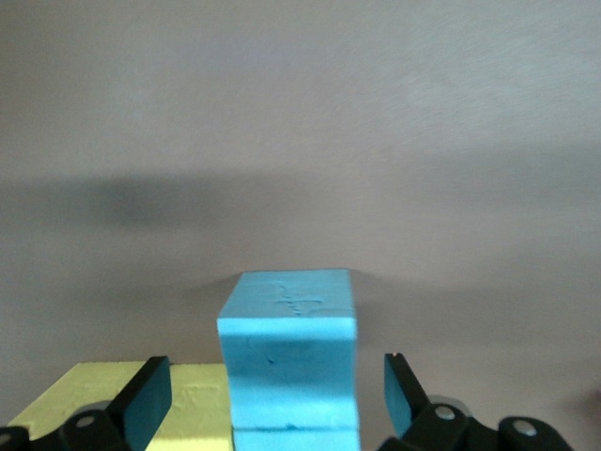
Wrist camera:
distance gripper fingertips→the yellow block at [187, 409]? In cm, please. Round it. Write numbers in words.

seven centimetres

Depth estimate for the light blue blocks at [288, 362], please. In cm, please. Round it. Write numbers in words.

seventeen centimetres

